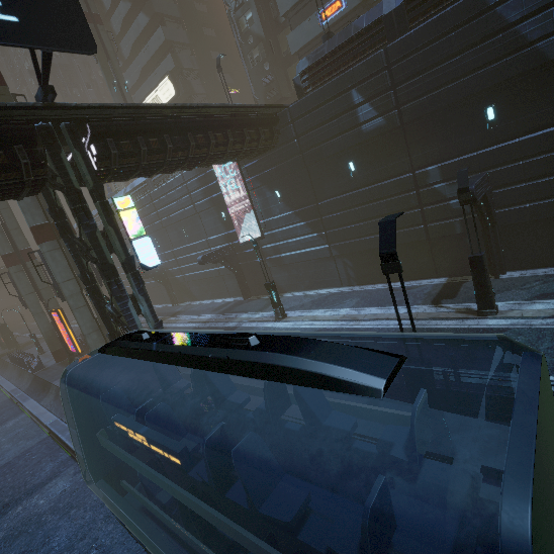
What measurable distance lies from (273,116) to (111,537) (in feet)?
69.6

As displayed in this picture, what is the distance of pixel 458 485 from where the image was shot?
11.3 feet

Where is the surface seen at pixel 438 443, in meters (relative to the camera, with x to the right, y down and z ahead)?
(3.56, 3.71, 7.32)

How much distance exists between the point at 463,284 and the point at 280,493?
16039 mm

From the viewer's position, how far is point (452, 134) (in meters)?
15.8

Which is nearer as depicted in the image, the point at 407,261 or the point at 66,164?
the point at 66,164

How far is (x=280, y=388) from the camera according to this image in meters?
5.00

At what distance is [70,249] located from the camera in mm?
13726

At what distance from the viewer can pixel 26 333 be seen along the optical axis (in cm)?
5653

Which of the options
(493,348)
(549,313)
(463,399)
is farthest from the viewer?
(549,313)

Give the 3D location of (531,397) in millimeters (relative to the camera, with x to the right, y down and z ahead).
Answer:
(1786, 856, 2362)

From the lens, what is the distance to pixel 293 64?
31693 mm

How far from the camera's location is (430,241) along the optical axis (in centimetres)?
1828

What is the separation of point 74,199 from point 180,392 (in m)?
9.03

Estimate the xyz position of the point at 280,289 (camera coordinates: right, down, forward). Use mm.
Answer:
(207, 1047, 26124)

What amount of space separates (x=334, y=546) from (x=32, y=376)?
33.2 meters

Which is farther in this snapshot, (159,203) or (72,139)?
(159,203)

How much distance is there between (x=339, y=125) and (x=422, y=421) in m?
18.1

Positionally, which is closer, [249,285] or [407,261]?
[407,261]

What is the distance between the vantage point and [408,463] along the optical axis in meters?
3.53

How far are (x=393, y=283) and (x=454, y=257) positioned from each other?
3.56m

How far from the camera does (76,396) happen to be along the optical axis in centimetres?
687

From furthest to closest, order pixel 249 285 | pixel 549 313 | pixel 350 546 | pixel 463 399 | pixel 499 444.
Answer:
pixel 249 285 > pixel 549 313 > pixel 463 399 > pixel 499 444 > pixel 350 546
